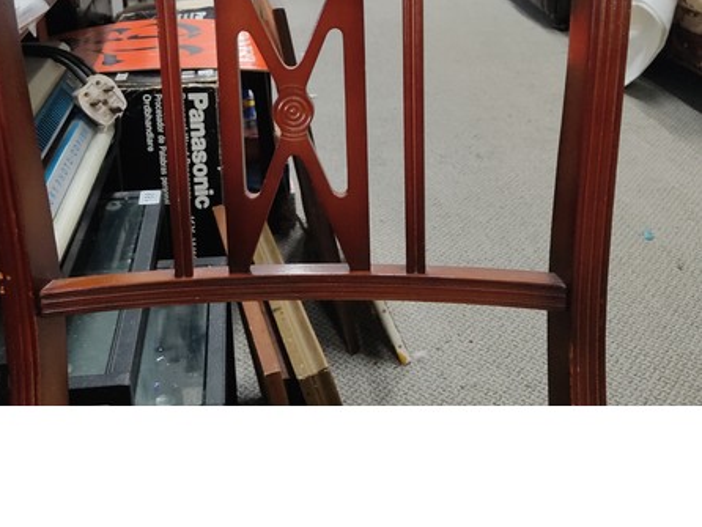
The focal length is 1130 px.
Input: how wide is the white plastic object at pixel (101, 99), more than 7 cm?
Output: no
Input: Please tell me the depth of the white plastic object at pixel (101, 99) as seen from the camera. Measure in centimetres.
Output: 128.1 cm
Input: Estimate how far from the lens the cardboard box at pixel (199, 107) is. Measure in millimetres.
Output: 1478 mm
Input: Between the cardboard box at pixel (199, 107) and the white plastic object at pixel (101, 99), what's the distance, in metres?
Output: 0.218 m
